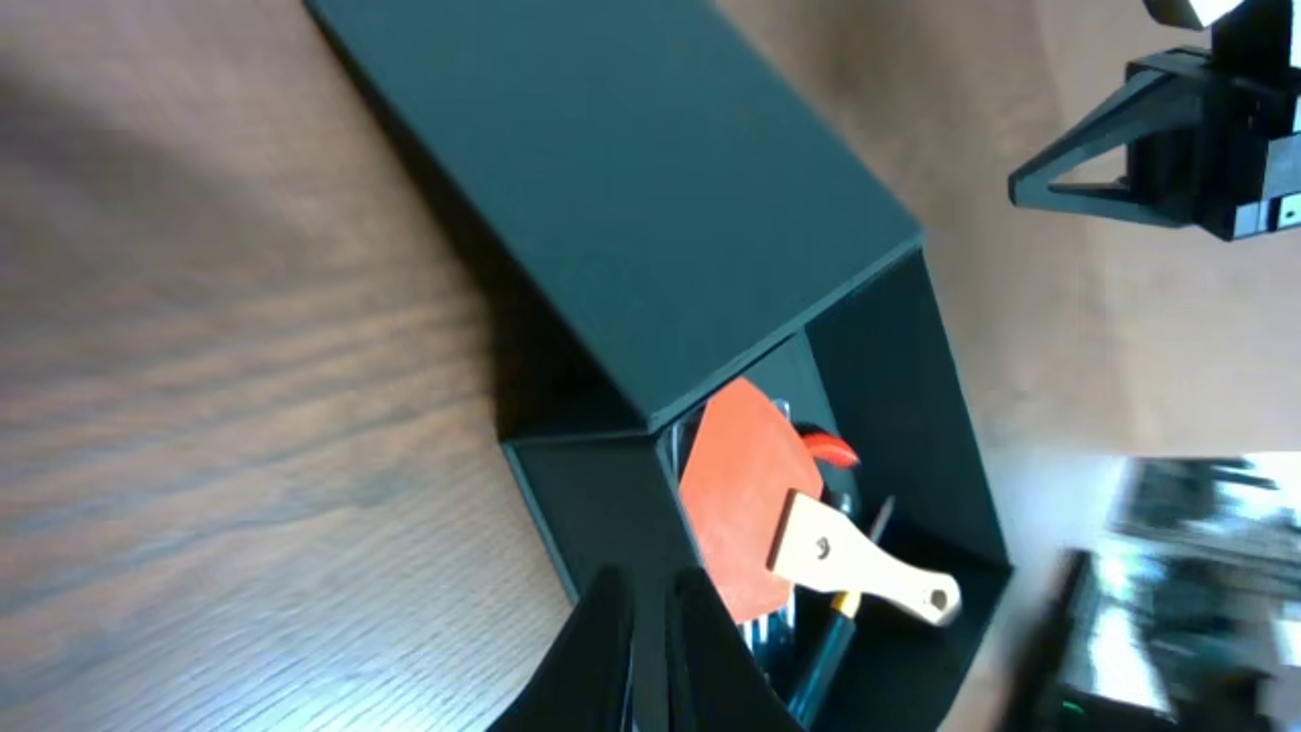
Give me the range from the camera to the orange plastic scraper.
The camera is 256 millimeters from the orange plastic scraper.
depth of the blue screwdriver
The depth is 279 millimeters.
